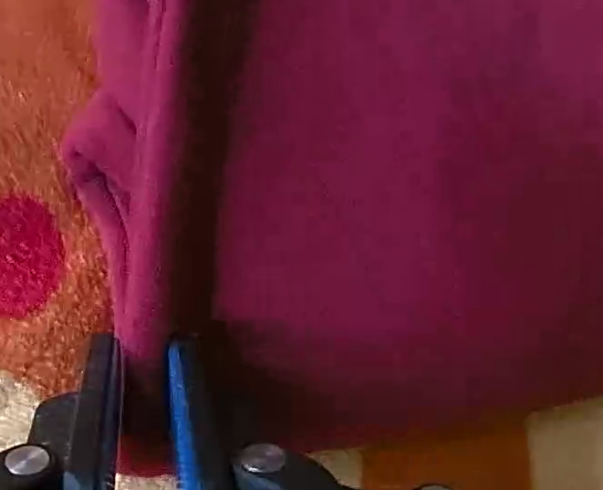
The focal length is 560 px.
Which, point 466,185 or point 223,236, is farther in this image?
point 466,185

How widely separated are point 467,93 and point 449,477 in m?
0.11

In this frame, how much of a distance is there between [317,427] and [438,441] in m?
0.05

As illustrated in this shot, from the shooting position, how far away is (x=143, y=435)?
113 millimetres

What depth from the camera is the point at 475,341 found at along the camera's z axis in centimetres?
14.3

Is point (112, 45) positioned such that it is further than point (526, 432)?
No

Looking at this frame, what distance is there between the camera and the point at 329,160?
13.5cm

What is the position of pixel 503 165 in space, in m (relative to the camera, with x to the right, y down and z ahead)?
(0.061, -0.022, 0.158)

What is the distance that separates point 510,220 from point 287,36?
0.08 metres

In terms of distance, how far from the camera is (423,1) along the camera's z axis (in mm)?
159

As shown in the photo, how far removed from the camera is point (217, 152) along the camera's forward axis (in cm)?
12.3

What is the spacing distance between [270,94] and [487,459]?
132mm

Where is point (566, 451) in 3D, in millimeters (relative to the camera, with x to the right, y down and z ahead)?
(104, 76, 185)

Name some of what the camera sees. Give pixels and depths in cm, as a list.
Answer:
- maroon fleece garment [419,135]: 14.6 cm

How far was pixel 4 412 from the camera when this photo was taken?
108mm

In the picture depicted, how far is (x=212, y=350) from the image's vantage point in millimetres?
118

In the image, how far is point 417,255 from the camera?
5.45 inches

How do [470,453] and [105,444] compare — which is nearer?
[105,444]
